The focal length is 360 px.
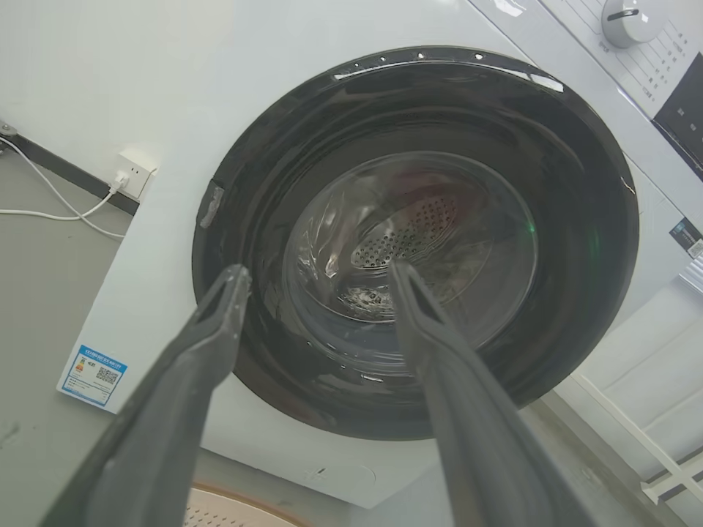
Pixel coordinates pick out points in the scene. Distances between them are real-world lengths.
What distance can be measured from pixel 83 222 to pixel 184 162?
72.8 cm

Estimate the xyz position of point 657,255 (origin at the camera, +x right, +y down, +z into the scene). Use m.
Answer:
(0.402, -0.011, 0.485)

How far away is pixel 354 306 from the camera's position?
528 millimetres

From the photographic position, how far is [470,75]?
323mm

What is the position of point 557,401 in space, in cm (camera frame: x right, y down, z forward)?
(98.6, 66.1, 178.2)

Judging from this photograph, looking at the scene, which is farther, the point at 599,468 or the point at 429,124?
the point at 599,468

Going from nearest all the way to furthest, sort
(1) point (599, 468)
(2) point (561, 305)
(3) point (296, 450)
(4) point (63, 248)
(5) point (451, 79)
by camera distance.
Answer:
(5) point (451, 79), (2) point (561, 305), (3) point (296, 450), (4) point (63, 248), (1) point (599, 468)

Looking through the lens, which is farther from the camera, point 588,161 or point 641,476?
point 641,476

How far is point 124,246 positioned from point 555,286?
20.25 inches

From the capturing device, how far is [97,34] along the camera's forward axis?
2.611 feet

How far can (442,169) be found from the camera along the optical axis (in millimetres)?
400

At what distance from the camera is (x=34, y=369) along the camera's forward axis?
0.548 meters

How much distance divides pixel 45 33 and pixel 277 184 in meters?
0.928

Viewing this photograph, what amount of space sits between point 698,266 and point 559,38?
1567mm

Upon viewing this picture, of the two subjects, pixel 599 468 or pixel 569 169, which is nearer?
pixel 569 169

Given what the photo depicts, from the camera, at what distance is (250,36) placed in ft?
1.030

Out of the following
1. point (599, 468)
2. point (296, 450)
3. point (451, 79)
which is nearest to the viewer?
point (451, 79)

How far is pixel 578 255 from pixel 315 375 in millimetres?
354

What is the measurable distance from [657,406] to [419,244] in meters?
1.835

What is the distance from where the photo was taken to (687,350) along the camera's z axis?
1541 millimetres

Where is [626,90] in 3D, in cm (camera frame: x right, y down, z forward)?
(30.6, -19.3, 40.1)

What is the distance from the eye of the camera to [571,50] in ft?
1.226

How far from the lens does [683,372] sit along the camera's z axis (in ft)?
5.156
